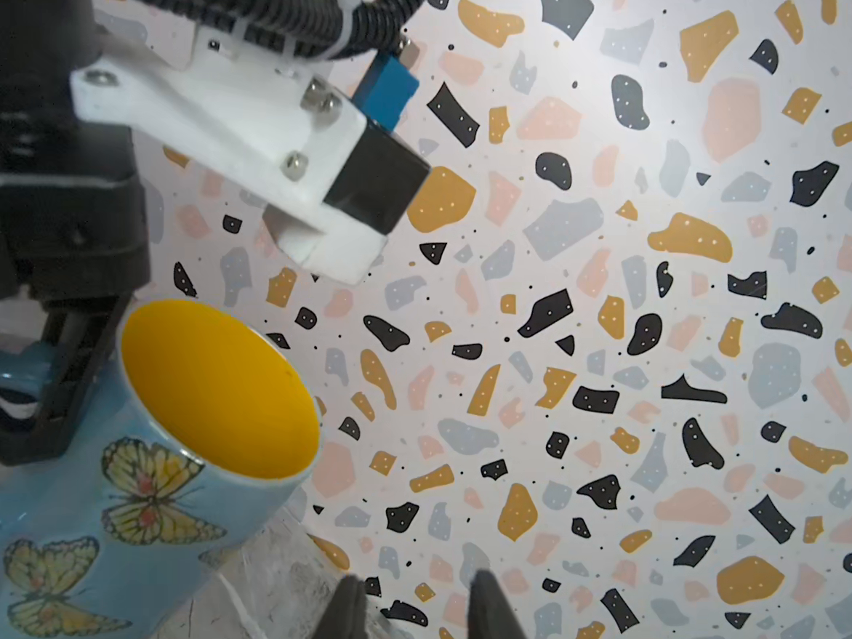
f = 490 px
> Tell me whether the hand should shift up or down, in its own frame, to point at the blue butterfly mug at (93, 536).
down
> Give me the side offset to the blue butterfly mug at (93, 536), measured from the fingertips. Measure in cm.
left 9.7
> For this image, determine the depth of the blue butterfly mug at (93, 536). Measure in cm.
15.0
